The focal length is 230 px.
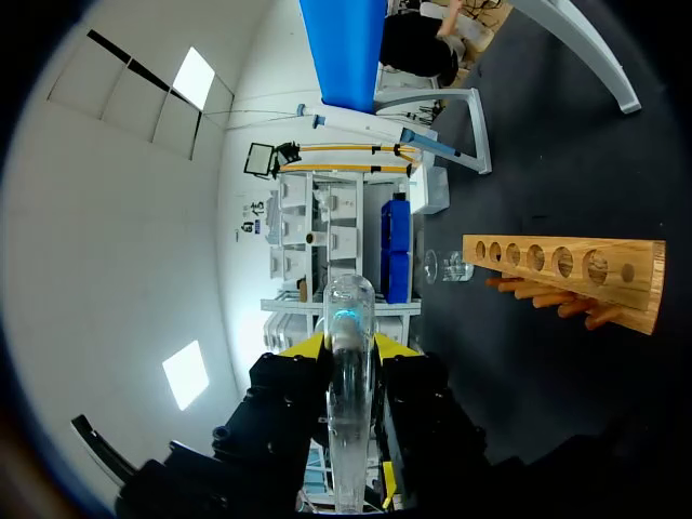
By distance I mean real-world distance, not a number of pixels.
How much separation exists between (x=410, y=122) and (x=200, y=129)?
233.8 cm

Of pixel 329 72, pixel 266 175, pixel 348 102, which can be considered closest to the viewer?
pixel 329 72

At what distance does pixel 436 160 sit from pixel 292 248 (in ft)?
5.493

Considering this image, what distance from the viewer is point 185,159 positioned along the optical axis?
5.518 ft

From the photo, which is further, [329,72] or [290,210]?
[290,210]

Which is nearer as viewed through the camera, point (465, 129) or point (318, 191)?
point (465, 129)

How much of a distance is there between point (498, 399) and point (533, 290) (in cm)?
21.9

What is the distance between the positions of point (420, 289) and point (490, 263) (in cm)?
196.6

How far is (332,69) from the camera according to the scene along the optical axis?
0.600ft

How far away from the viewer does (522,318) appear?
230mm

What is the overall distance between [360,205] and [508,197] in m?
1.604

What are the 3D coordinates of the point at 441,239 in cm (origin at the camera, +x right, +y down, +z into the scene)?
(23.5, -3.3, 55.4)

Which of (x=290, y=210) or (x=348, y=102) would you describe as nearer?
(x=348, y=102)

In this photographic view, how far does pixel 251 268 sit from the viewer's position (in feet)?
7.969

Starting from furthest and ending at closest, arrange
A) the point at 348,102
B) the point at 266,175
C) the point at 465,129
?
the point at 266,175 → the point at 465,129 → the point at 348,102

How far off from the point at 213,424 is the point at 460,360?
303.2 cm

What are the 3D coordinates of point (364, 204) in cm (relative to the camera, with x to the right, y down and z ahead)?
(15.2, -49.5, 235.0)

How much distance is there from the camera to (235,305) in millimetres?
2464

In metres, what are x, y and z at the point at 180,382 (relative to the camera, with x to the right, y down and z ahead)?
(-1.624, 1.240, 1.447)

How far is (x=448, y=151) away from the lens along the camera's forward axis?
0.897 ft

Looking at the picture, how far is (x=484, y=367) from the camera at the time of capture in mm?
305

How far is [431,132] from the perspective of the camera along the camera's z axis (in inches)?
19.52

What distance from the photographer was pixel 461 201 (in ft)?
1.420
